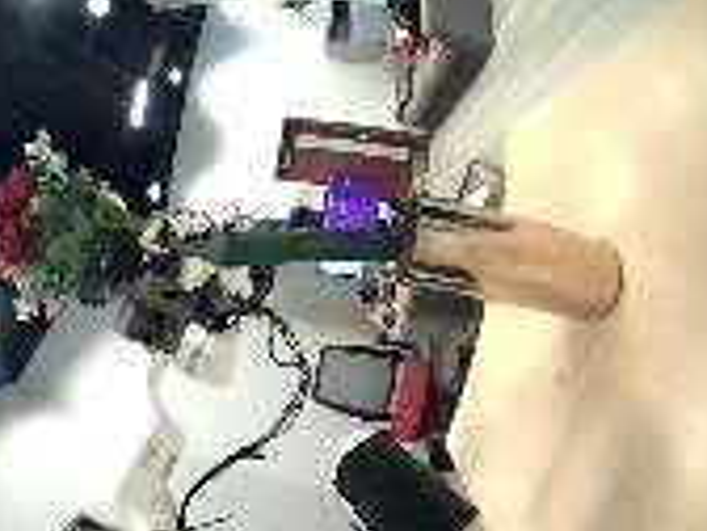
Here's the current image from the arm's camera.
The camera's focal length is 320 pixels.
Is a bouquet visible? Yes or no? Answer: Yes
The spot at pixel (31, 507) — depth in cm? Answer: 82.6 cm
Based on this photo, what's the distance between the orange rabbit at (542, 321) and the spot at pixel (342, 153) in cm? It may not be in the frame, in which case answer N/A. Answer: N/A
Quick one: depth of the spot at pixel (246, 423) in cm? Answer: 210.3 cm
